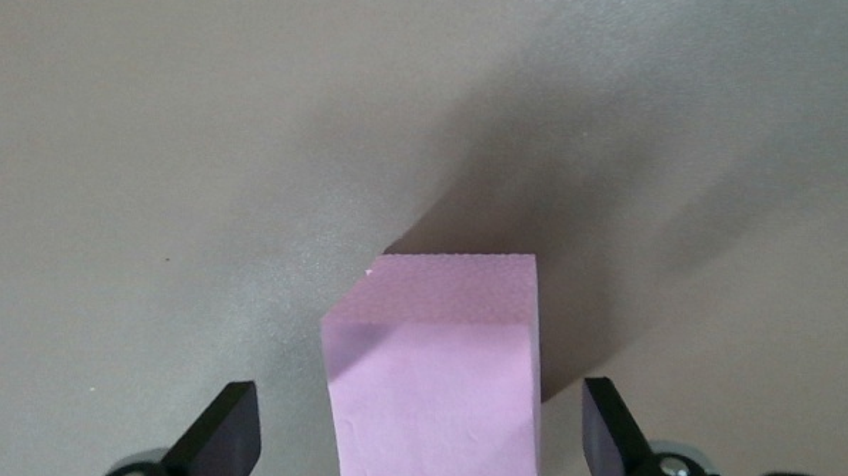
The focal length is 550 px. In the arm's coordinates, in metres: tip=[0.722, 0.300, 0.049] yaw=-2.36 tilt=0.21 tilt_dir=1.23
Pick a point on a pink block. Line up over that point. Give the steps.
Pink block: at (431, 340)
Spot straight below the gripper: (422, 387)
Gap right in the image ≈ 0.005 m
Gap up in the image ≈ 0.021 m
Image right, in the arm's axes = (cos(yaw), sin(yaw)) = (cos(-2.36), sin(-2.36)) = (-0.710, -0.704)
Image up, in the arm's axes = (-sin(yaw), cos(yaw)) = (0.704, -0.710)
Move = gap right × image right + gap up × image up = 0.005 × (-0.710, -0.704) + 0.021 × (0.704, -0.710) = (0.011, -0.018) m
Goal = tip + move = (0.722, 0.300) + (0.011, -0.018) = (0.733, 0.282) m
Length of the move = √(0.011² + (-0.018)²) = 0.021 m
Already lined up (within 0.02 m)? 0.021 ≥ 0.02, so no
